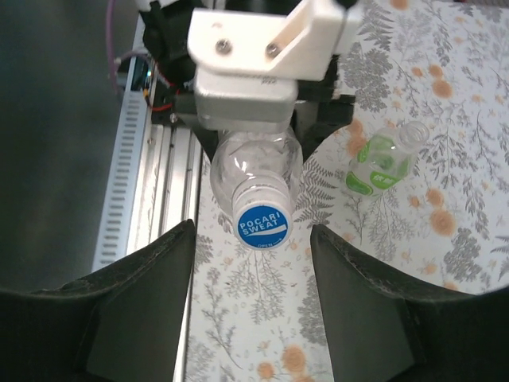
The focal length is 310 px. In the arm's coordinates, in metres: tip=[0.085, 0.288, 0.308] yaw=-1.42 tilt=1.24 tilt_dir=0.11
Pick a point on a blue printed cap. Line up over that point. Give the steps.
Blue printed cap: at (262, 224)
Spot straight below the gripper: (252, 230)
Offset right in the image ~ 0.006 m
Offset up in the image ~ 0.003 m
Image right, in the arm's axes = (cos(yaw), sin(yaw)) = (cos(-1.42), sin(-1.42)) = (0.150, -0.989)
Image up, in the arm's axes = (-sin(yaw), cos(yaw)) = (0.989, 0.150)
Move = offset right * image right + offset up * image up = 0.006 * (0.150, -0.989) + 0.003 * (0.989, 0.150) = (0.004, -0.005) m
Goal = tip + move = (0.085, 0.288) + (0.004, -0.005) = (0.089, 0.283) m
Distance to move = sqrt(0.004**2 + (-0.005)**2) = 0.006 m
Lined up to begin with (within 0.02 m)? 0.006 < 0.02, so yes
